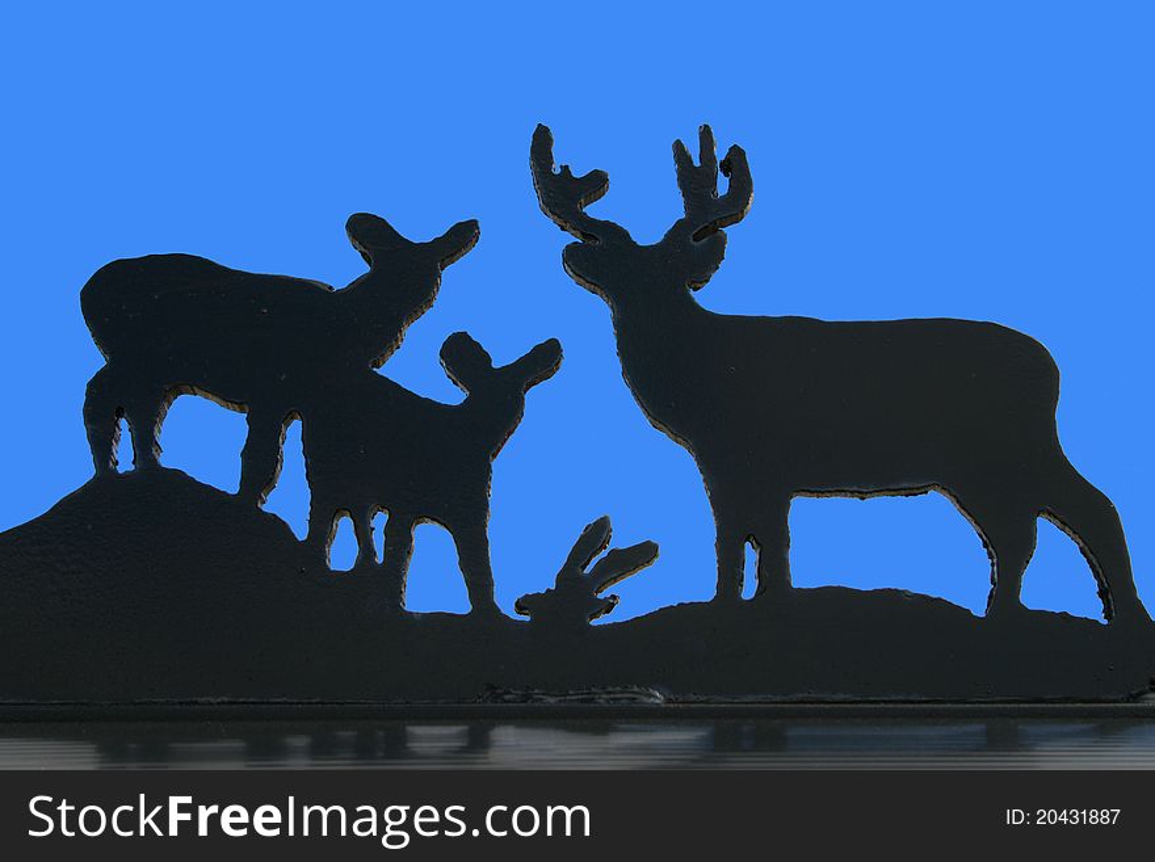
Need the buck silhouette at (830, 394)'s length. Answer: About 300 millimetres
